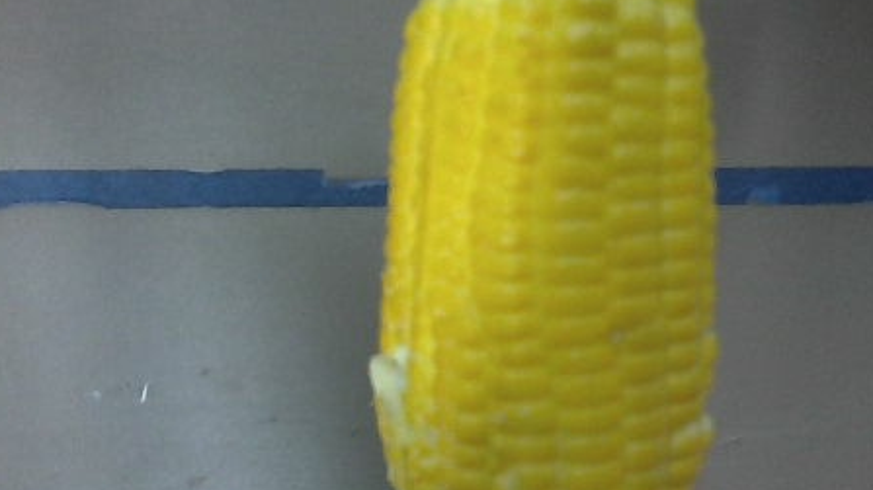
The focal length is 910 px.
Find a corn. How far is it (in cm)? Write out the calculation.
Position in the image: (543, 366)
Opposite edges: (389, 218), (713, 218)
Apparent span = 713 - 389 = 324 px
Actual span ≈ 4.4 cm
Depth = focal length * actual span / apparent span = 910 * 4.4 / 324 = 12.4 cm
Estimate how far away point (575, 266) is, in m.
0.115
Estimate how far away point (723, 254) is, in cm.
24.3
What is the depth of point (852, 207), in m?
0.241
